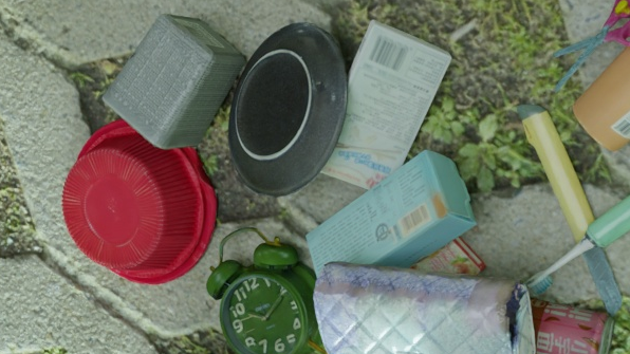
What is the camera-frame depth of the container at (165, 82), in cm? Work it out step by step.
Opposite edges: (216, 30), (141, 136)
Actual size across the line of sight ≈ 13.5 cm
Size in pixels = √((216 - 141)² + (136 - 30)²) = 130 px
Focal length ≈ 970 px
Distance = focal length × actual size / size in pixels = 970 × 13.5 / 130 = 100.7 cm
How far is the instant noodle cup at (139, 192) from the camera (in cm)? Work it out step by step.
Opposite edges: (67, 175), (213, 235)
Actual size across the line of sight ≈ 17.5 cm
Size in pixels = √((213 - 67)² + (235 - 175)²) = 158 px
Distance = focal length × actual size / size in pixels = 970 × 17.5 / 158 = 107.4 cm
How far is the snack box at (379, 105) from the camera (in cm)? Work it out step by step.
Opposite edges: (413, 36), (348, 183)
Actual size across the line of sight ≈ 15.8 cm
Size in pixels = √((413 - 348)² + (183 - 36)²) = 161 px
Distance = focal length × actual size / size in pixels = 970 × 15.8 / 161 = 95.2 cm
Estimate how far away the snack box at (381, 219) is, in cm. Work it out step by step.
Opposite edges: (315, 272), (459, 173)
Actual size across the line of sight ≈ 17.2 cm
Size in pixels = √((459 - 315)² + (272 - 173)²) = 175 px
Distance = focal length × actual size / size in pixels = 970 × 17.2 / 175 = 95.3 cm
